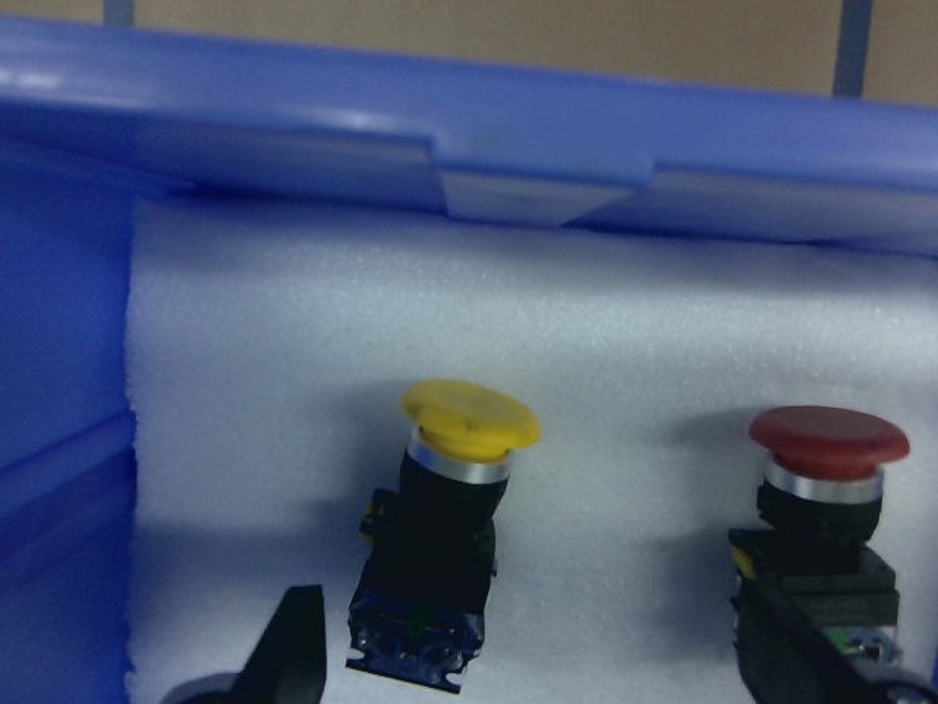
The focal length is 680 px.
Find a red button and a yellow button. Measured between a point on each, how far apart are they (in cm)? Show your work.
Red button: pixel (815, 440), depth ≈ 17.6 cm
Yellow button: pixel (466, 421), depth ≈ 17.8 cm
Gap across the image ≈ 9.1 cm
Depth gap = 17.8 - 17.6 = 0.2 cm
Straight-line distance = sqrt(gap across the image^2 + depth gap^2) = sqrt(9.1^2 + 0.2^2) = 9.1 cm
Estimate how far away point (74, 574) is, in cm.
18.4
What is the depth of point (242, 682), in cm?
11.1
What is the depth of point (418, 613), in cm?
17.9
